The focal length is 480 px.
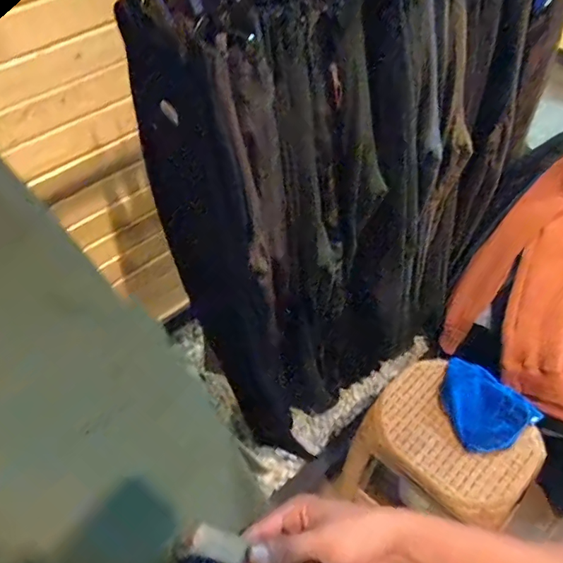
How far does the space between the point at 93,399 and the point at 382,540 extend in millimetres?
349

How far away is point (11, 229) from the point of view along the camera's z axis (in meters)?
0.521

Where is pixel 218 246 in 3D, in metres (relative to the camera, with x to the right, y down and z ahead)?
(-0.105, -0.058, 0.827)

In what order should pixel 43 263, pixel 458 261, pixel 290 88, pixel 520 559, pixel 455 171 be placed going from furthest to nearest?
pixel 458 261 → pixel 455 171 → pixel 290 88 → pixel 43 263 → pixel 520 559

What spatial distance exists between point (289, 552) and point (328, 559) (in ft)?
0.115

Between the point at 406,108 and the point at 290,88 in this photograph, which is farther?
the point at 406,108

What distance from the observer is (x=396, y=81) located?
2.702 ft

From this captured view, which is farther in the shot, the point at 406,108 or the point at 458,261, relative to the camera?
the point at 458,261

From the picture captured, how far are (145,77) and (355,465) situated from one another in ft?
3.650

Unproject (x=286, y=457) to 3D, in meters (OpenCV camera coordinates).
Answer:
(0.015, 0.470, 1.292)

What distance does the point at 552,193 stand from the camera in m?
1.097

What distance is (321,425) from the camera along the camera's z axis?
1.341m

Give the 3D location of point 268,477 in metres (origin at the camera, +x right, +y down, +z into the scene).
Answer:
(-0.034, 0.519, 1.283)

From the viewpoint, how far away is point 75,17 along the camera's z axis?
0.887 m

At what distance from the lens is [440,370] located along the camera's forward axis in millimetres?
1032

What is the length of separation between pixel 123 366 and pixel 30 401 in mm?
99

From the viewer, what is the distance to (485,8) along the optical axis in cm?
94.5

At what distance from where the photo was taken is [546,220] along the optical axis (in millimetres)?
1154

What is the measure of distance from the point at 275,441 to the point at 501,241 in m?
0.791

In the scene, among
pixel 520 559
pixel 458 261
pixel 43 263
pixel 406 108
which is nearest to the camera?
pixel 520 559

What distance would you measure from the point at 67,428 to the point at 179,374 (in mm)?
132

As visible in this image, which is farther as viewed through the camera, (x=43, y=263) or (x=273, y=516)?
(x=43, y=263)

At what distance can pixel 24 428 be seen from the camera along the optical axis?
21.09 inches
